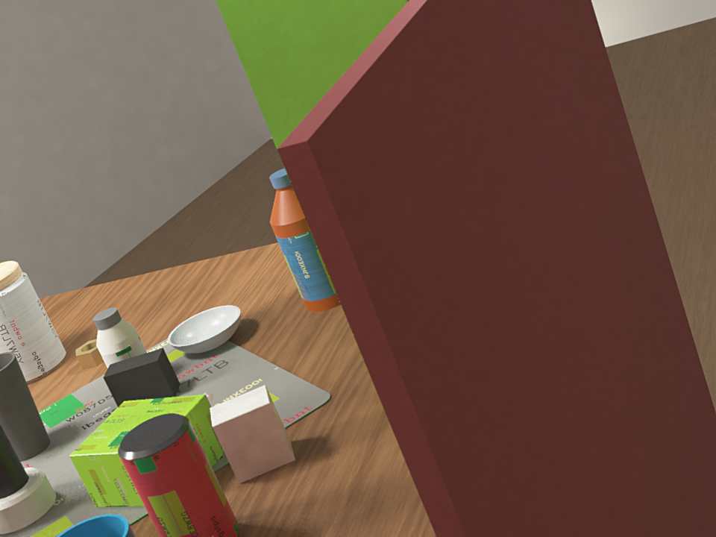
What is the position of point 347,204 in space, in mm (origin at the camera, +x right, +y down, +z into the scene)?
(-6, -38, 768)

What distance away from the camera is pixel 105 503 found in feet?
4.15

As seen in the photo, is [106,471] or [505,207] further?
[106,471]

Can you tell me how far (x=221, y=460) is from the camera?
1.27 metres

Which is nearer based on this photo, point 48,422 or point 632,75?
point 48,422

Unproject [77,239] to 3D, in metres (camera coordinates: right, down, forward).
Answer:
(-1.132, -0.116, 5.172)

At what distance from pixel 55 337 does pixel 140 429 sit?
614 millimetres

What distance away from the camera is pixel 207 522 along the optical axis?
3.593 ft

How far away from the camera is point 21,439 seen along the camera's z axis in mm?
1430

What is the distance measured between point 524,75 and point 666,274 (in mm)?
529

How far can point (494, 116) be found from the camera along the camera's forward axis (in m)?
1.08

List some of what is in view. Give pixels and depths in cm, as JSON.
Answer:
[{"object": "block", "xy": [142, 377], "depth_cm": 144.2}]

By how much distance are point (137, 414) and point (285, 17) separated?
1.384ft

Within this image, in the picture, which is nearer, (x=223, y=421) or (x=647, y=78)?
(x=223, y=421)

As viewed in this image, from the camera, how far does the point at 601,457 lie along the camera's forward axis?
117.4 centimetres

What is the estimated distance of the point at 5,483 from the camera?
50.52 inches

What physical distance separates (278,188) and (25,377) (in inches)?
17.45

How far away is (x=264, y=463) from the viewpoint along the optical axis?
1.21 m
